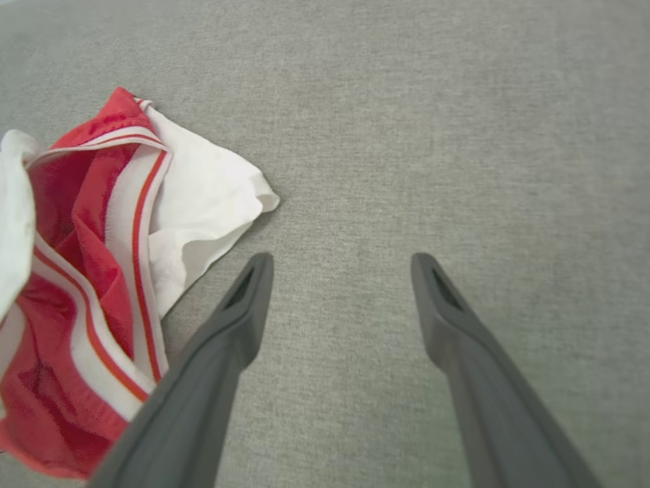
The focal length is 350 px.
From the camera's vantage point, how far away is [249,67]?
221 mm

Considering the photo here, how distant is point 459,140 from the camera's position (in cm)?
16.9

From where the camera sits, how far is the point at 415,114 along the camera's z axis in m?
0.180

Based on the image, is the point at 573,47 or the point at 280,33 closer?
the point at 573,47

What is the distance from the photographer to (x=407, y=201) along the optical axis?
166mm

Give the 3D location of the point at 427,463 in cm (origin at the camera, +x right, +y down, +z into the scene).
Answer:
(4.1, 8.8, 13.6)

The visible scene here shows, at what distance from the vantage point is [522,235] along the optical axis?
0.490ft

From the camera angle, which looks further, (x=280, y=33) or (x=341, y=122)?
(x=280, y=33)

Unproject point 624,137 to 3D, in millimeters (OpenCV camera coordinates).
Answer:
(140, -50, 152)

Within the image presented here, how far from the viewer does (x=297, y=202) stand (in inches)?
7.04

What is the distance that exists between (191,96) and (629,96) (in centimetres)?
24.6

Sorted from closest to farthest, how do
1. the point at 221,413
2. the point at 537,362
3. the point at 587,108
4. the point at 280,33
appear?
the point at 221,413 < the point at 537,362 < the point at 587,108 < the point at 280,33

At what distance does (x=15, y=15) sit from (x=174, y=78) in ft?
1.001

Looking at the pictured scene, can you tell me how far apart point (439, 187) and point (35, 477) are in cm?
26.2

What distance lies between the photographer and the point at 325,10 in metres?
0.226

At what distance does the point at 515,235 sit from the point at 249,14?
232 millimetres

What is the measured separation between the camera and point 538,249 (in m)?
0.146
